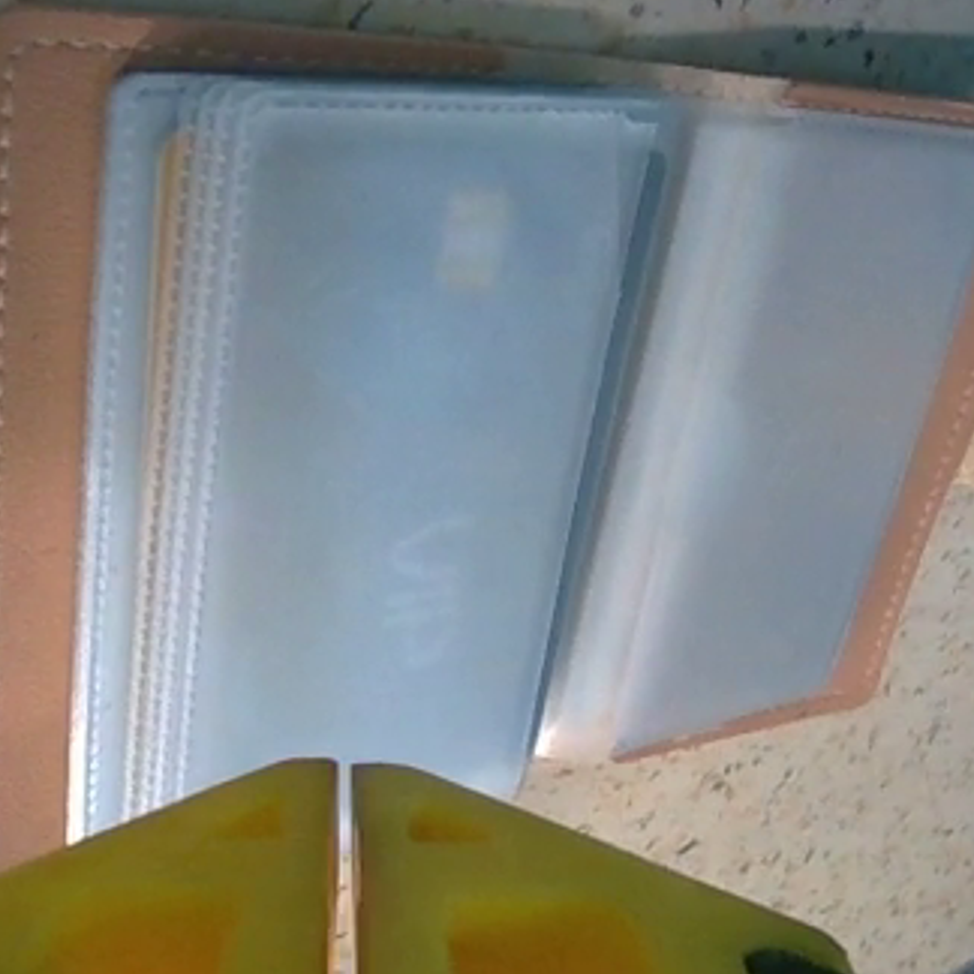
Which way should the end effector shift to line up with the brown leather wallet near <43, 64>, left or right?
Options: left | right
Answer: left
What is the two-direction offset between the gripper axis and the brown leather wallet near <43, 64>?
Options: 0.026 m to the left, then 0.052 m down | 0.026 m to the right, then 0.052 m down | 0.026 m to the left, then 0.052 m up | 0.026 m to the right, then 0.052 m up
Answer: 0.026 m to the left, then 0.052 m up
